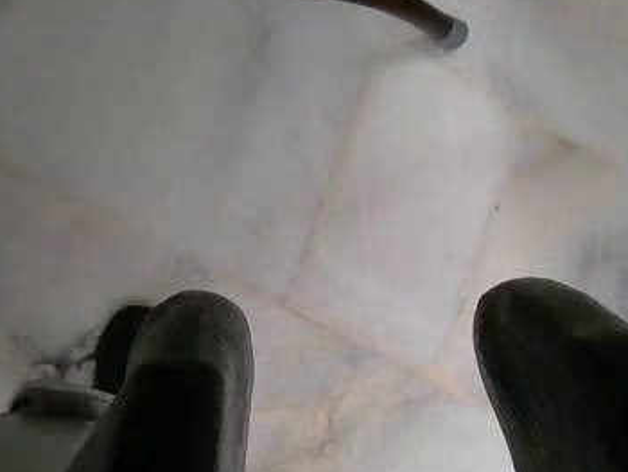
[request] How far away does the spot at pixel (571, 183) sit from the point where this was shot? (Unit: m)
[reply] 0.668
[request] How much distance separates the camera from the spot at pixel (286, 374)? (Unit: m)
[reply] 0.640
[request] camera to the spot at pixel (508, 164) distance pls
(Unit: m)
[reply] 0.662
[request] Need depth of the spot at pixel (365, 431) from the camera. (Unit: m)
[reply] 0.642
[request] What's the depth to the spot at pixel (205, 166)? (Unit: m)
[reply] 0.635
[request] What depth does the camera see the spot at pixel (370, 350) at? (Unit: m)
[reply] 0.647
